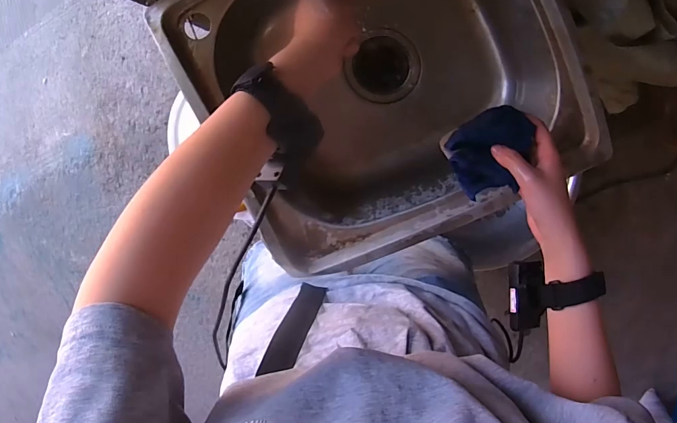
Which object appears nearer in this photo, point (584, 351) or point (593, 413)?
point (593, 413)

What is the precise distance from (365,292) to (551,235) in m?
0.231

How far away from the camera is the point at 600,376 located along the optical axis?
11.82 inches

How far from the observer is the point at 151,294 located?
8.57 inches

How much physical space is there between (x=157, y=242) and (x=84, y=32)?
1.573 m

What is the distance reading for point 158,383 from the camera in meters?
0.198

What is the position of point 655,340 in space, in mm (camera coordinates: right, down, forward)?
(1577, 598, 1517)

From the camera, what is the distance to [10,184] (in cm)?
139.5

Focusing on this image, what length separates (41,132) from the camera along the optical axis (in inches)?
53.29

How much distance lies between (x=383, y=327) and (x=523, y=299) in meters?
0.142

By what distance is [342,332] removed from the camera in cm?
39.6

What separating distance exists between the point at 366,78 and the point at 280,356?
0.408 meters

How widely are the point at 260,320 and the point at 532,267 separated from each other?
12.93 inches

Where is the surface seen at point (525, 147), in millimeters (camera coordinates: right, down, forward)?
(181, -62, 369)

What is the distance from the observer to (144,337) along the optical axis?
0.201 meters

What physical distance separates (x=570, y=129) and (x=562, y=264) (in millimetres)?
196

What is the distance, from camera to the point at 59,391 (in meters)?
0.161

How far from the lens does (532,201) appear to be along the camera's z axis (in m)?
0.351

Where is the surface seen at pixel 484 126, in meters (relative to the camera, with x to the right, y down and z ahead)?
(0.142, -0.081, 0.379)
